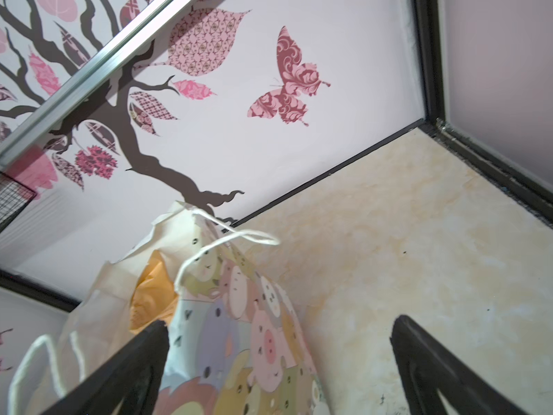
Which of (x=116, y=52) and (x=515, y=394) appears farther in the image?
(x=116, y=52)

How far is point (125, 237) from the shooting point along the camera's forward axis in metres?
0.68

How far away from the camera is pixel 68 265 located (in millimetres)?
720

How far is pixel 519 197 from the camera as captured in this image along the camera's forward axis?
1.103ft

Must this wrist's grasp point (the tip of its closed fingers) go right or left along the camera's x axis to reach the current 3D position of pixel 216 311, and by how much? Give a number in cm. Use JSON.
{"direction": "left", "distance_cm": 4.7}

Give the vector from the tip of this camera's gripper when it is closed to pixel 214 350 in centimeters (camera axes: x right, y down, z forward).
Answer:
(-4.5, 5.0, 7.6)

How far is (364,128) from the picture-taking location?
0.55 m

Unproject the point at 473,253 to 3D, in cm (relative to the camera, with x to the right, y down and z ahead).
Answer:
(26.7, 5.7, 31.4)

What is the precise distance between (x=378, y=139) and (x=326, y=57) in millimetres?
227

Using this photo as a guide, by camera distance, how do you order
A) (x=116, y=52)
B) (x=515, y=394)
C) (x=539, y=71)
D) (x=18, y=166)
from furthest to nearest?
(x=18, y=166) → (x=116, y=52) → (x=539, y=71) → (x=515, y=394)

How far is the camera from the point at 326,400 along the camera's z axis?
0.31m

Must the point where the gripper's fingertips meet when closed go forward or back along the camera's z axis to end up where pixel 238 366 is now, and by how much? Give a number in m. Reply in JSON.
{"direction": "forward", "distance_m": 0.091}

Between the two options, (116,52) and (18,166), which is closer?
(116,52)

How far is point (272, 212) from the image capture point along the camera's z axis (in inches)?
23.05

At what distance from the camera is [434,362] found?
7.2cm

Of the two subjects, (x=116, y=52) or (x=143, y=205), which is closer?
(x=116, y=52)

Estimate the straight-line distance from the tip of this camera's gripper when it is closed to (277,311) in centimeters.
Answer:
19.3

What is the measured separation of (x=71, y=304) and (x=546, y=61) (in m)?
1.24

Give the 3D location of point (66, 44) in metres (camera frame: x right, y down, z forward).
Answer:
(-0.362, -0.264, 0.393)

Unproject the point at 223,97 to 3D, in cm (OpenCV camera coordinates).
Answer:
(-11.2, -21.9, 48.5)

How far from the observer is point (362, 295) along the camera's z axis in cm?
35.7

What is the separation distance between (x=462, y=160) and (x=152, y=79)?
0.59 meters

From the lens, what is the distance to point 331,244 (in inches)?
17.21

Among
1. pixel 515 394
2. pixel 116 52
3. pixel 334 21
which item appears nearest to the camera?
pixel 515 394

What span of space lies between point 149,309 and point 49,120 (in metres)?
0.42

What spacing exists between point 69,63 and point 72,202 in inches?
12.90

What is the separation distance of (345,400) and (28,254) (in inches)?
34.78
